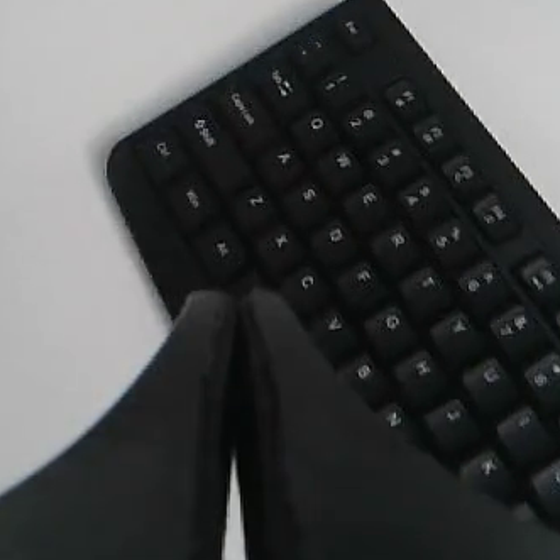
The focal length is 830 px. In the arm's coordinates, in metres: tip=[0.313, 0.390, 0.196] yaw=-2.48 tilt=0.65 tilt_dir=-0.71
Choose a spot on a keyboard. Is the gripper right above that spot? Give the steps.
Keyboard: pixel (330, 178)
Going straight down, the gripper lands at: (295, 400)
Offset right in the picture ≈ 0.015 m
Offset up in the picture ≈ 0.083 m
Picture right, in the arm's axes = (cos(yaw), sin(yaw)) = (cos(-2.48), sin(-2.48)) = (-0.789, -0.614)
Picture up, in the arm's axes = (-sin(yaw), cos(yaw)) = (0.614, -0.789)
Move = offset right × picture right + offset up × picture up = 0.015 × (-0.789, -0.614) + 0.083 × (0.614, -0.789) = (0.039, -0.075) m
New position = tip + move = (0.313, 0.390) + (0.039, -0.075) = (0.352, 0.315) m
Distance to move = √(0.039² + (-0.075)²) = 0.085 m
Lined up (within 0.02 m)? 0.085 ≥ 0.02, so no
